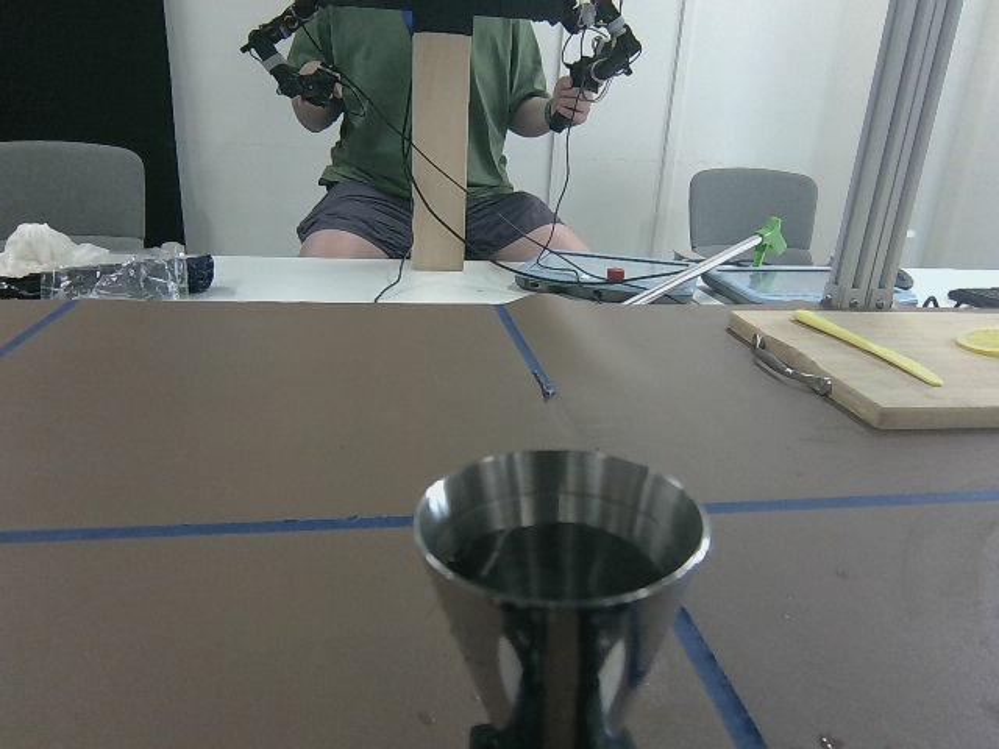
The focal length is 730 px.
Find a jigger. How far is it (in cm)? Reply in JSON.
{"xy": [564, 554], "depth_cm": 17.7}
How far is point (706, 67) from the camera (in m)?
2.585
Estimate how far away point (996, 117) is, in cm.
234.3
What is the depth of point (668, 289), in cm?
111.4
